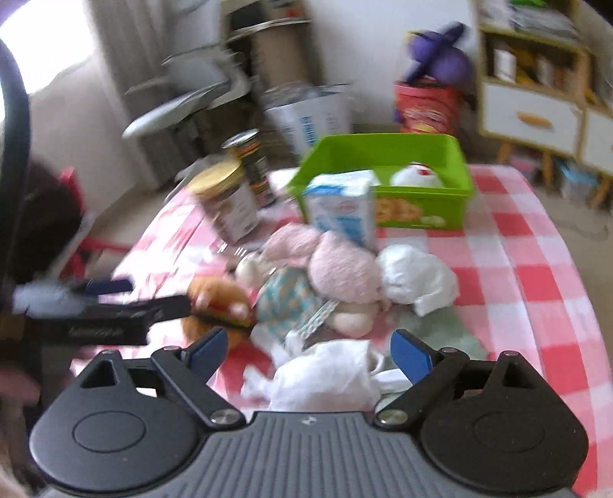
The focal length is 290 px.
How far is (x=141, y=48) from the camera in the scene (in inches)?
41.44

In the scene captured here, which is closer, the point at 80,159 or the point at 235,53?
the point at 235,53

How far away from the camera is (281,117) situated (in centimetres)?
108.9

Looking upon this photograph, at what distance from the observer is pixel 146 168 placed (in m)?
1.408

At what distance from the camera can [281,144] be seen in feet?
4.426

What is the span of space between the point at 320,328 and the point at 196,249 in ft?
0.885

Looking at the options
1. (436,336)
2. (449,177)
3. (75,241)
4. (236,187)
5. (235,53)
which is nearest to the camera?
(436,336)

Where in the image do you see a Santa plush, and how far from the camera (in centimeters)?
(418,174), 34.6 centimeters

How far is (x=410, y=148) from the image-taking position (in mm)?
459

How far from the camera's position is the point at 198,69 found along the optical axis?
39.56 inches

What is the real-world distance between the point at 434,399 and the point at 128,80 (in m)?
1.800

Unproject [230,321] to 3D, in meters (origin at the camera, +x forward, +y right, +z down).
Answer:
(0.259, -0.074, 0.052)

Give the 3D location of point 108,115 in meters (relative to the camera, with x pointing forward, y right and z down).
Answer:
(1.182, -1.158, -0.872)

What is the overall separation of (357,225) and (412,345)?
0.195m

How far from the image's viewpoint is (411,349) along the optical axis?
0.339ft

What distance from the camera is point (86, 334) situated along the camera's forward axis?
0.405 ft

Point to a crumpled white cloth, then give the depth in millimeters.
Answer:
(326, 379), 195 millimeters

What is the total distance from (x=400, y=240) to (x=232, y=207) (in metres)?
0.230

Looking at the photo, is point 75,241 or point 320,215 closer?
point 320,215
